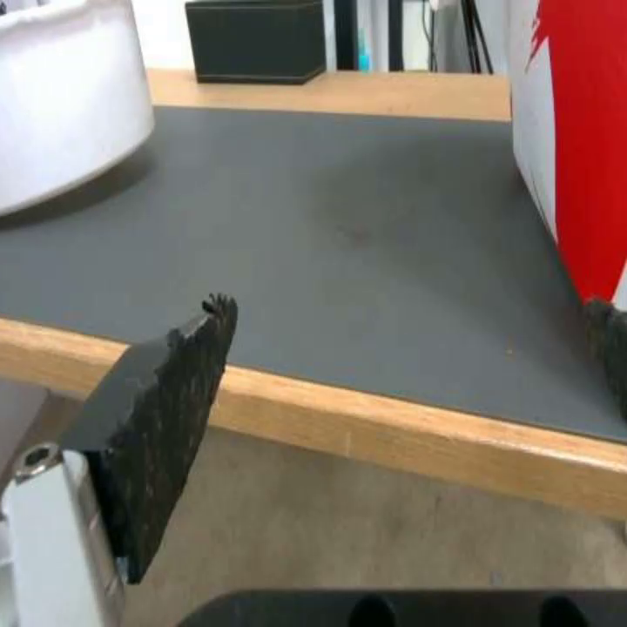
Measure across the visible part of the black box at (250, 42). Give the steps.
Physical size ≈ 22.4 cm
Edges: (192, 42), (324, 42)
Apparent size = 324 − 192 = 132 px
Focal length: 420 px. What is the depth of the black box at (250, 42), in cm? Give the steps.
Distance from the camera = focal length × physical size / apparent size = 420 × 22.4 / 132 = 71.3 cm
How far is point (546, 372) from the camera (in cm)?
20.9
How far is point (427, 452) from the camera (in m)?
0.200
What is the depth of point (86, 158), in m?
0.328
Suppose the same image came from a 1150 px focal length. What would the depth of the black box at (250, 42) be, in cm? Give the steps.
Distance from the camera = focal length × physical size / apparent size = 1150 × 22.4 / 132 = 195.2 cm
